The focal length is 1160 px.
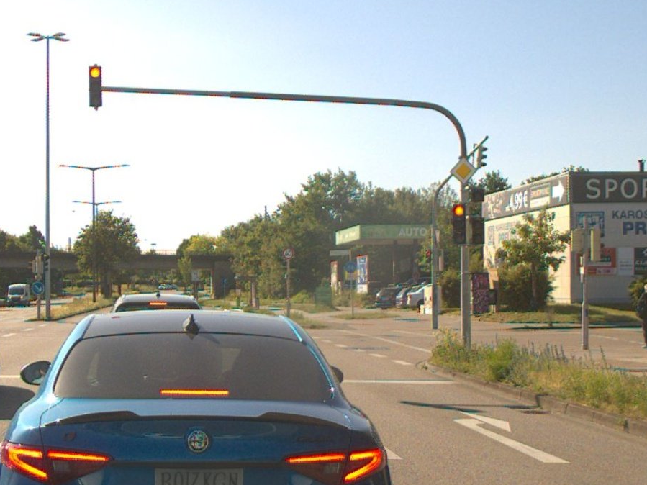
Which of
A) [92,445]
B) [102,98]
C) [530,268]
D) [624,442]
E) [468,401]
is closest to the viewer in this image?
[92,445]

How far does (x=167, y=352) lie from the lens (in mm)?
5040

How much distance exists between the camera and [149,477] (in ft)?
14.1

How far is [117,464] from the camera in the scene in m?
4.42

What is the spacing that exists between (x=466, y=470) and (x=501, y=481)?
16.5 inches

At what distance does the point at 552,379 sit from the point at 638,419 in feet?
15.0

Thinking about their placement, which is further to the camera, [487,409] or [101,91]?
[101,91]

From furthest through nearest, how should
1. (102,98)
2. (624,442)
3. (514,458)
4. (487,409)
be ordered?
(102,98), (487,409), (624,442), (514,458)

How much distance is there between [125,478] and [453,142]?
21.2m

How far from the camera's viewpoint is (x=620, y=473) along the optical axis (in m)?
10.7

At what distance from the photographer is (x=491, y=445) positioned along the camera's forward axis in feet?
40.6

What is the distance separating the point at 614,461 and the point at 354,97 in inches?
580

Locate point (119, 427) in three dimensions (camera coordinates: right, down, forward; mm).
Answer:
(-800, 691, 4480)

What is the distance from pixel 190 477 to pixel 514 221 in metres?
62.4

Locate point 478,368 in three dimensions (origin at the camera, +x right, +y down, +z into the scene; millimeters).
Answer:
(2830, 2200, 21741)

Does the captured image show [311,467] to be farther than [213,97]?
No

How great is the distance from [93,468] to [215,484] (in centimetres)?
50

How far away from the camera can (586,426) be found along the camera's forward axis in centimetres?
1460

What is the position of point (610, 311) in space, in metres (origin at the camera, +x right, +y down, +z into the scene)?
(12.86, 2.99, 54.14)

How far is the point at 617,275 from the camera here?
5756 cm

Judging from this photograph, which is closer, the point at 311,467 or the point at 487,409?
the point at 311,467

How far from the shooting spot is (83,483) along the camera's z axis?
447cm

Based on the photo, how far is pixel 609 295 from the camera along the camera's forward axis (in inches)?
2263
